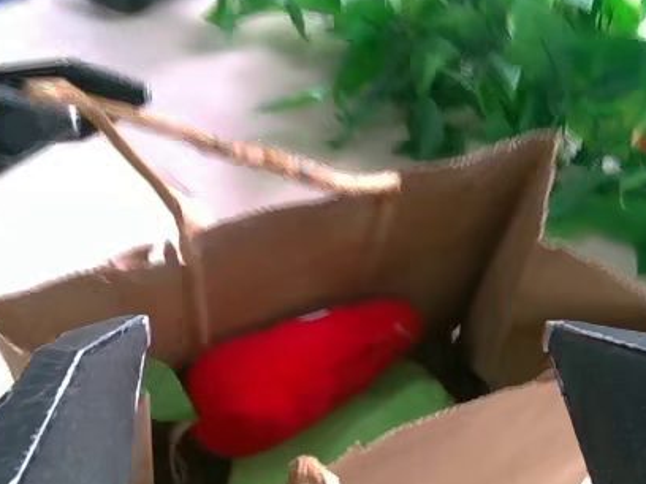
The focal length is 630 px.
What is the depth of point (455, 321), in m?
0.31
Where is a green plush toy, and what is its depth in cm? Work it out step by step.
Location: (406, 394)
Edges: (228, 483), (434, 379)
Apparent size = √((434 − 228)² + (483 − 379)²) = 231 px
Real size ≈ 10.2 cm
Depth = focal length × real size / apparent size = 630 × 10.2 / 231 = 27.8 cm
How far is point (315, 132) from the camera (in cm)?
50.0
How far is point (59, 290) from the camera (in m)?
0.19
